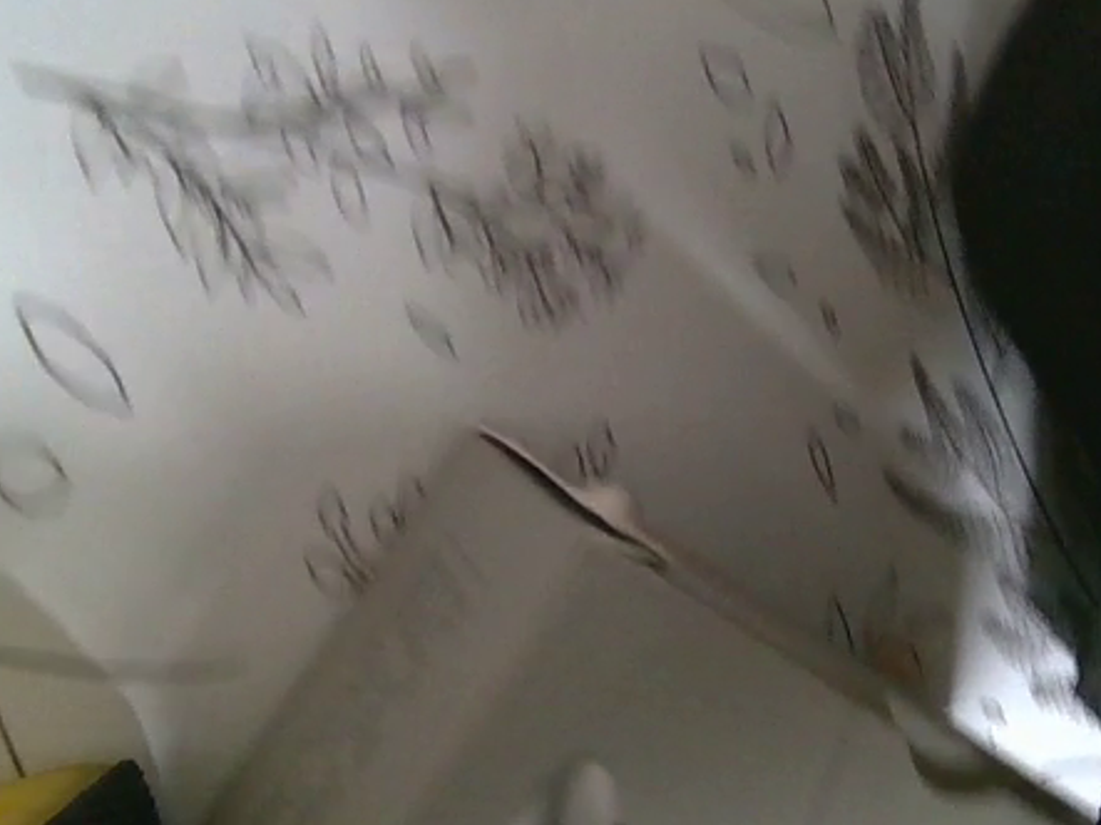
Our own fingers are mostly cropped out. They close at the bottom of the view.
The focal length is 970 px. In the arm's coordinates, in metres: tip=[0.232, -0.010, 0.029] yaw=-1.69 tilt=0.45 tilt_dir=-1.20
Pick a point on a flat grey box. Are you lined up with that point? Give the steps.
Flat grey box: pixel (376, 746)
Going straight down, the gripper lands at: (626, 803)
Gap right in the image ≈ -0.024 m
Gap up in the image ≈ 0.015 m
Image right, in the arm's axes = (cos(yaw), sin(yaw)) = (cos(-1.69), sin(-1.69)) = (-0.119, -0.993)
Image up, in the arm's axes = (-sin(yaw), cos(yaw)) = (0.993, -0.119)
Move = gap right * image right + gap up * image up = -0.024 * (-0.119, -0.993) + 0.015 * (0.993, -0.119) = (0.018, 0.022) m
New position = tip + move = (0.232, -0.010) + (0.018, 0.022) = (0.250, 0.012) m
Distance to move = sqrt(0.018^2 + 0.022^2) = 0.028 m
Lined up (within 0.02 m)? 0.028 >= 0.02, so no
